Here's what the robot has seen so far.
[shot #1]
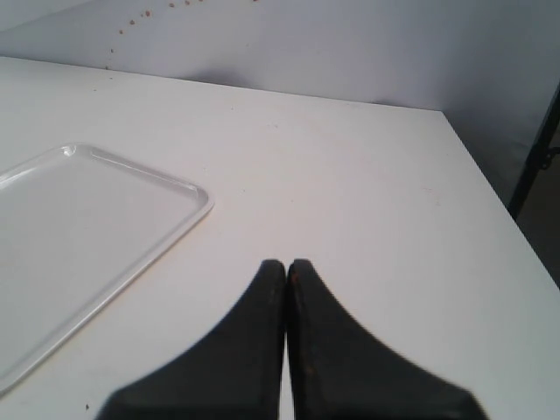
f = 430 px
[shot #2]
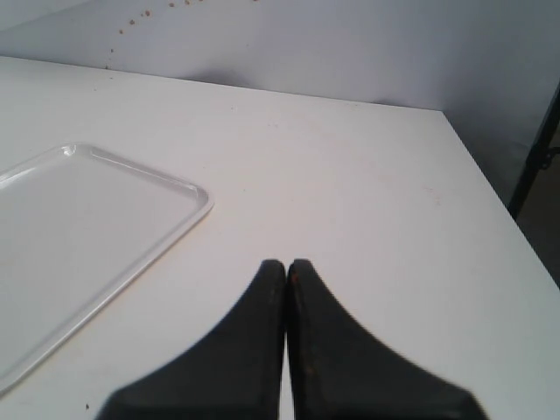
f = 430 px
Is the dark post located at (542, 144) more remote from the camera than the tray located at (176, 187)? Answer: Yes
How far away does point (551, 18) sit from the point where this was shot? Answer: 63.2 cm
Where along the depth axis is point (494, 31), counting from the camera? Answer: 65.0 cm
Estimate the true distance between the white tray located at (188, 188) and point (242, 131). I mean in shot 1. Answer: 16.7 cm
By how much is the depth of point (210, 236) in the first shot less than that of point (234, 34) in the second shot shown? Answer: 28.7 cm
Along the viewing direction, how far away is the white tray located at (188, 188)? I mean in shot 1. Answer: 45.0 cm
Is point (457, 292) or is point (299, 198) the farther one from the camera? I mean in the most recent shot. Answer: Point (299, 198)
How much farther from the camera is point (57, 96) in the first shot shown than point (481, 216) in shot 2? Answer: 11.8 cm
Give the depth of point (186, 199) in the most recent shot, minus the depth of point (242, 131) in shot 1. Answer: -14.8 cm
